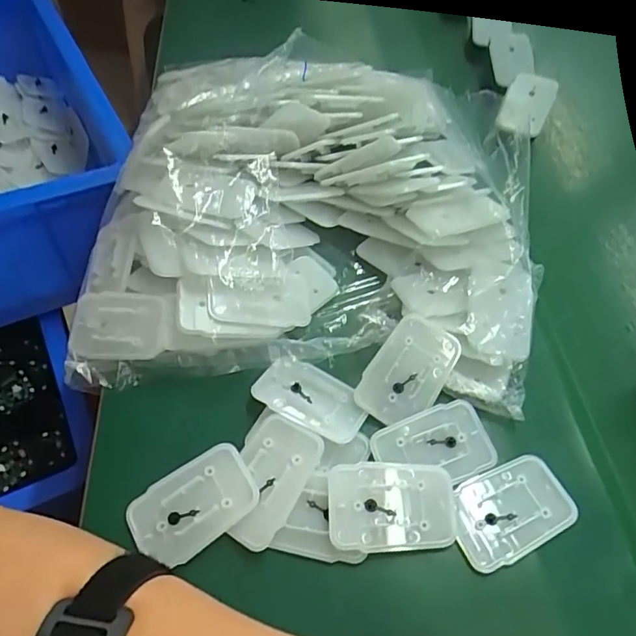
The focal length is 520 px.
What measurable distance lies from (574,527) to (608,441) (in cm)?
6.7

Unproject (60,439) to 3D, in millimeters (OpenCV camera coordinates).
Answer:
(-239, 113, 480)

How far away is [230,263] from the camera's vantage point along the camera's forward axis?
334mm

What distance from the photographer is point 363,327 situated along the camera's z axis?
34.8cm

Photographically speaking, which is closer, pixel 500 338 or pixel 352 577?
pixel 352 577

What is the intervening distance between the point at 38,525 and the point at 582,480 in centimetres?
29.2

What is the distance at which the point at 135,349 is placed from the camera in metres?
0.327

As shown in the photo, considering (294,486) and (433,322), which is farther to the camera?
(433,322)

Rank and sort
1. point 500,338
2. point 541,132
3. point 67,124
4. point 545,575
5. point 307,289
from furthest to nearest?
point 67,124, point 541,132, point 307,289, point 500,338, point 545,575

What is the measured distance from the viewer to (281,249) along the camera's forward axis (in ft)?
1.155

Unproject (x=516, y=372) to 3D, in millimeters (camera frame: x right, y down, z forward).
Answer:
(123, 34, 319)

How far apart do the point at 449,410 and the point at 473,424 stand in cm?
1.7

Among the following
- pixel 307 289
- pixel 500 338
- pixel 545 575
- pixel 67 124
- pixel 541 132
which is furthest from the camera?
pixel 67 124

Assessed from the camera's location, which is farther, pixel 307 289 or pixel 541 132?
pixel 541 132

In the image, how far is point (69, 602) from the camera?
0.209 m

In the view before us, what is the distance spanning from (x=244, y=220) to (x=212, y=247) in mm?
30

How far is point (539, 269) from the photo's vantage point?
0.344 metres

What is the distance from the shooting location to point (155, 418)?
1.111 ft

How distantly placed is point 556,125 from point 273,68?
0.277m

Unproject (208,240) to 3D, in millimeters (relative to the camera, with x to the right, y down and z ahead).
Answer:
(-72, -51, 339)

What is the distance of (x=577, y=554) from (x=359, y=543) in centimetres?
11.6

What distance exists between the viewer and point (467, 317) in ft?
1.061

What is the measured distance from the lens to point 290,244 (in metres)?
0.362
